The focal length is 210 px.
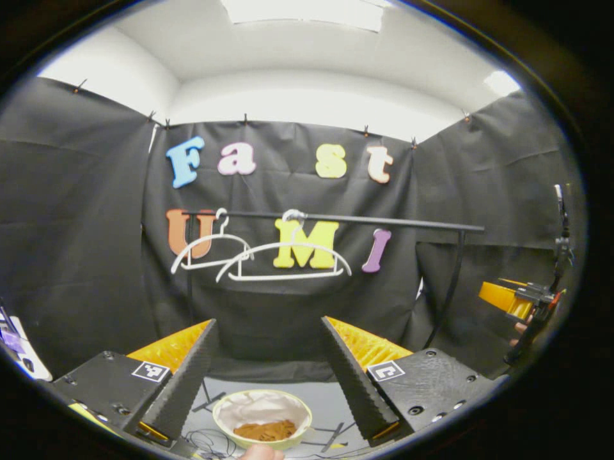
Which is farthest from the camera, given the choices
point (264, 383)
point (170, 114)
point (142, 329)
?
point (170, 114)

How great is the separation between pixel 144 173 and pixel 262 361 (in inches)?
57.15

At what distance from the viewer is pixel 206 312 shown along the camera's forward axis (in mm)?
920

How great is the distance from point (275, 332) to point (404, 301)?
2.466 feet

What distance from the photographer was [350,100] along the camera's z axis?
4.510 ft

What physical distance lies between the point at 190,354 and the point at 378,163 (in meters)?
1.178

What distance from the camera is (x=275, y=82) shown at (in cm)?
147.0

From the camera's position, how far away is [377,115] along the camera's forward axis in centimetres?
135.8

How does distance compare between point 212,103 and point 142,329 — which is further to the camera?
point 212,103

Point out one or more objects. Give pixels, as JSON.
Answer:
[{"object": "rail", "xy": [336, 219]}]

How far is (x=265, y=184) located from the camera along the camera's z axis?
0.992 metres

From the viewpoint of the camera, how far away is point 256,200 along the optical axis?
982 mm

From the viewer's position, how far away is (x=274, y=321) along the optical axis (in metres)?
0.967

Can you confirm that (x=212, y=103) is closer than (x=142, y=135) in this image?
No

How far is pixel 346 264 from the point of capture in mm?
978

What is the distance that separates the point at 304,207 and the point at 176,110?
6.024 feet

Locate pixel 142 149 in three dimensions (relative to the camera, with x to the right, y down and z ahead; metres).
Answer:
(-0.906, -0.547, 0.803)

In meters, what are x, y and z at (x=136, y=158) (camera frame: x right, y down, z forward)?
(-0.907, -0.469, 0.767)
